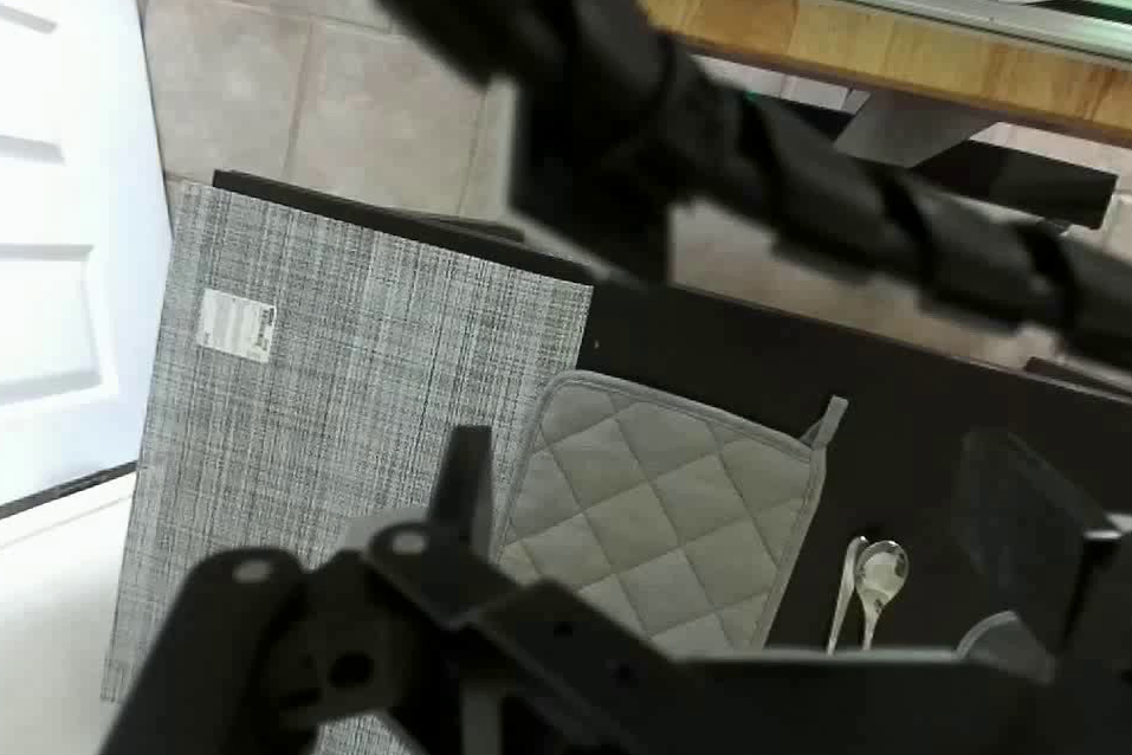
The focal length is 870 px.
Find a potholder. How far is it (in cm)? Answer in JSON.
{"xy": [672, 508], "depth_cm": 61.9}
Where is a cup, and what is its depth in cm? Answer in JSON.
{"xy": [1007, 644], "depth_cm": 58.3}
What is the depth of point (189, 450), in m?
0.702
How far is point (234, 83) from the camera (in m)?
1.647
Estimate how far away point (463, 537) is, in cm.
12.5
